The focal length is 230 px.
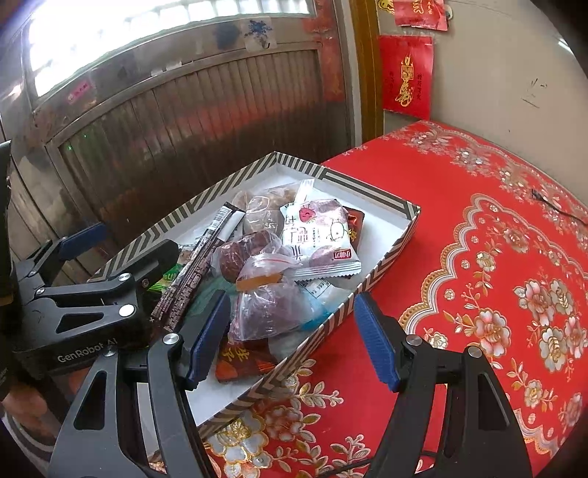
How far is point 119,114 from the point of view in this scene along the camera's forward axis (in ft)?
0.842

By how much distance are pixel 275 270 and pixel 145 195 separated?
1.218ft

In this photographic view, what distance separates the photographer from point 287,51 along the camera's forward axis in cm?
38.0

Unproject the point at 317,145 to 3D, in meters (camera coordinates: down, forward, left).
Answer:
(-0.271, 0.598, -0.074)

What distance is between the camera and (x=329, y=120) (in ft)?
1.889

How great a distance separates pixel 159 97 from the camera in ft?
0.953

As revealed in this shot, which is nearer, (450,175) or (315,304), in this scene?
(315,304)

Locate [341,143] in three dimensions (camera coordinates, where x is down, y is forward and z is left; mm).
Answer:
(-309, 658, -158)

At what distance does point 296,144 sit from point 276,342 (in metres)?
0.512

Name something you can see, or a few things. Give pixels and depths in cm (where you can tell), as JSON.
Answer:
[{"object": "pink-white packet", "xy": [320, 235], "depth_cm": 17.3}, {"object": "clear bag", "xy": [268, 298]}, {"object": "striped-rim white box", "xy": [385, 260], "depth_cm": 16.7}, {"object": "red floral cloth", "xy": [496, 276]}]

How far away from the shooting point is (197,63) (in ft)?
0.948

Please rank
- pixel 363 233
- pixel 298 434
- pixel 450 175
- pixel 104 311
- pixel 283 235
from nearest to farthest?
pixel 104 311, pixel 298 434, pixel 283 235, pixel 363 233, pixel 450 175

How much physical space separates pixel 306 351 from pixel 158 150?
40.8 cm

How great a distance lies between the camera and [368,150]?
36.3 cm

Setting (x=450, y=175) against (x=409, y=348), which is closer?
(x=409, y=348)

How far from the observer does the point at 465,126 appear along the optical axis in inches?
16.63

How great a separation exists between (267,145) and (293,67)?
207 millimetres

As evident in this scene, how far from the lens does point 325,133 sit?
23.29 inches
